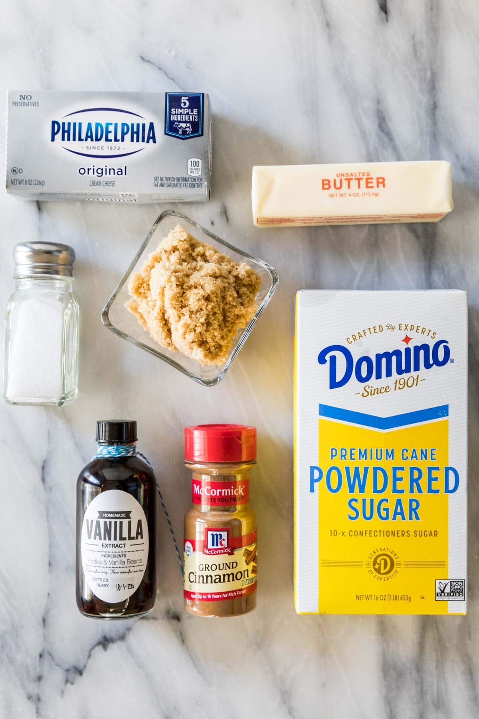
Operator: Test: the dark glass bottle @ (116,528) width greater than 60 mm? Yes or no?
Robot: No.
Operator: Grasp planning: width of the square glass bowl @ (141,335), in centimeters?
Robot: 8 cm.
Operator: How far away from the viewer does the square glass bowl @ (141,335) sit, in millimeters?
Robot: 515 mm.
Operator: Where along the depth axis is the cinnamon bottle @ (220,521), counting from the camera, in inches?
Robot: 20 in.
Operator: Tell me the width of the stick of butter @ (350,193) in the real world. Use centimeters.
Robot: 4 cm.
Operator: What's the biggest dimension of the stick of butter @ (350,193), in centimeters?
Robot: 12 cm.
